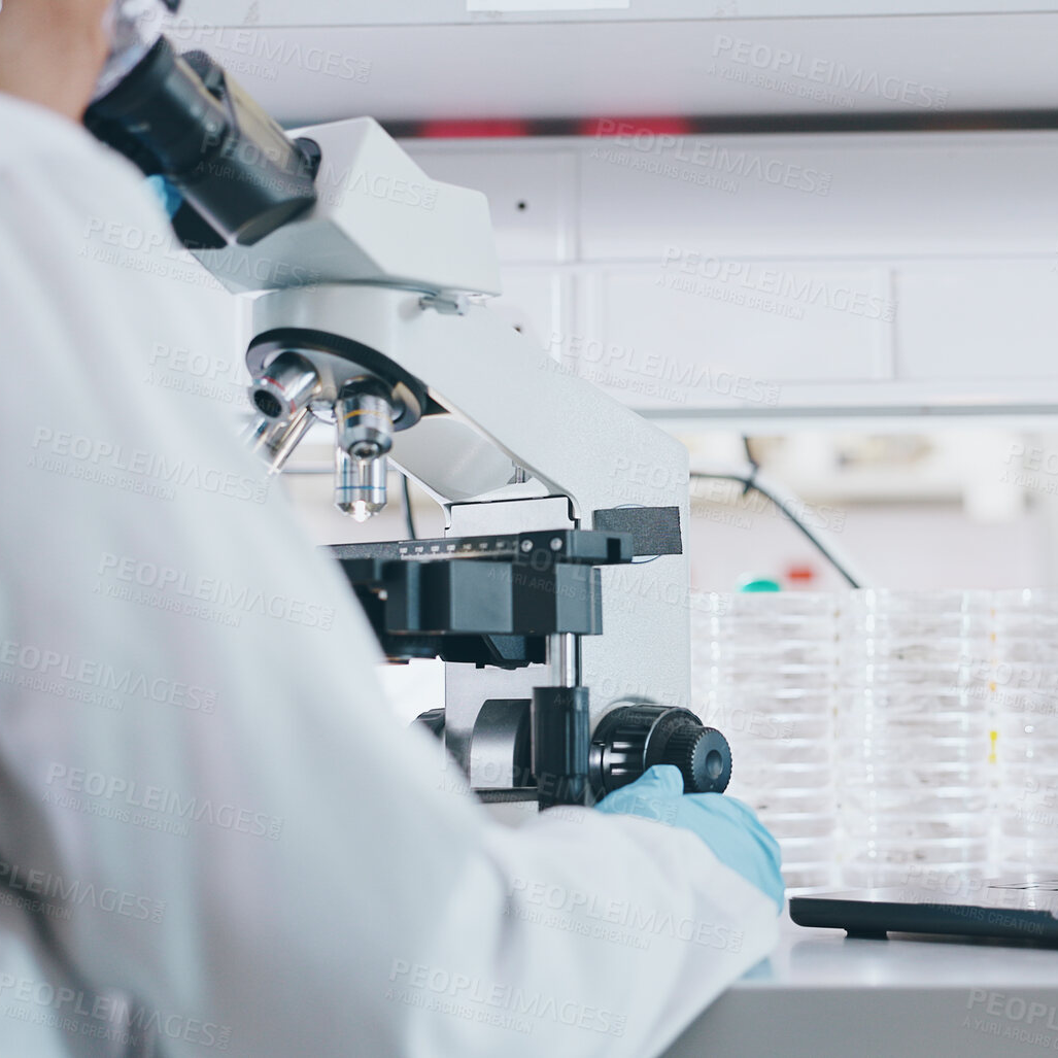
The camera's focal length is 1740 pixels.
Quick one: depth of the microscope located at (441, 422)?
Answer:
72.8 cm.
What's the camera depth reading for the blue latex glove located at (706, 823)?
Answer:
62.2 cm.
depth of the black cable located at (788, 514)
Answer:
119.3 cm.
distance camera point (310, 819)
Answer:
43.3 cm.
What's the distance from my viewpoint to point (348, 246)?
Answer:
65.9 cm.
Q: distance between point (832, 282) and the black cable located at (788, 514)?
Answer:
16.0 cm.
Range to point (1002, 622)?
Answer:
99.1 cm.
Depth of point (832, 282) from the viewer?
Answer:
117.5 cm.
